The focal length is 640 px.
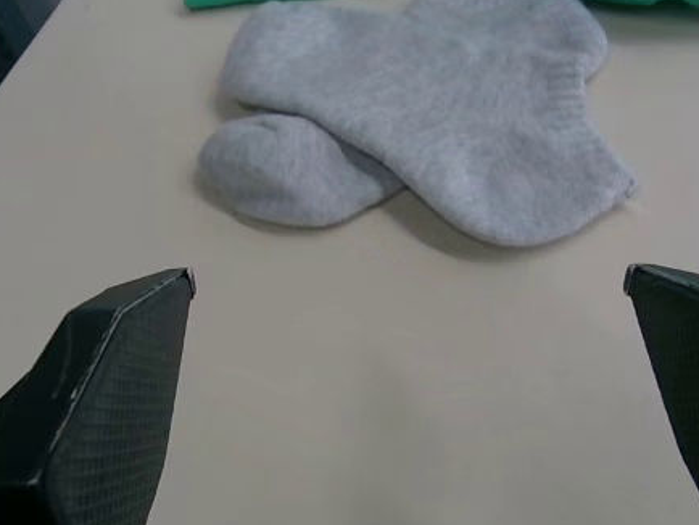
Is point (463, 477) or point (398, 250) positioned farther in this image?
point (398, 250)

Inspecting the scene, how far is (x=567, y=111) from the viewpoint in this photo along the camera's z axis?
239mm

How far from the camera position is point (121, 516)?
6.9cm

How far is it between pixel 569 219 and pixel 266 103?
124 millimetres

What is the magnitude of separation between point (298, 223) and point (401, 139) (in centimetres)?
4.9

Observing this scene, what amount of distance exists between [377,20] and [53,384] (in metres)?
0.268

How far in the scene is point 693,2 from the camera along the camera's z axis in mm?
268

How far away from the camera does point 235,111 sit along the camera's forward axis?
26.8 cm

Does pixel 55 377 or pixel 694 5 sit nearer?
pixel 55 377

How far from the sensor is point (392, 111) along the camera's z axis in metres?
0.244

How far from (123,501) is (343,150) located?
178 millimetres

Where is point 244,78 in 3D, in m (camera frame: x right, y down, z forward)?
(-0.043, -0.075, 0.255)

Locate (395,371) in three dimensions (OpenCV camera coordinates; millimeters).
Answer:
(13, 31, 182)

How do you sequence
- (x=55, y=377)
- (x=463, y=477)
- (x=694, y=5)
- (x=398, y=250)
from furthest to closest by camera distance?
(x=694, y=5) → (x=398, y=250) → (x=463, y=477) → (x=55, y=377)

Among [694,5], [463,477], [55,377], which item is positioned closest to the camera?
[55,377]

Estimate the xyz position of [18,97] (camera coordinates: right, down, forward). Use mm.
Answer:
(-165, -82, 309)

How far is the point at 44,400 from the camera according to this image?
0.062m

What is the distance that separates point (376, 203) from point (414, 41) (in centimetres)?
10.1

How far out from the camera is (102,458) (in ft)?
0.213

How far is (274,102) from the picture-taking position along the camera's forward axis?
0.247 metres

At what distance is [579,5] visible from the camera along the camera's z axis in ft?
0.932

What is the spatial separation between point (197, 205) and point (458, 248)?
0.326 ft

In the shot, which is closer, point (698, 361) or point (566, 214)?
point (698, 361)
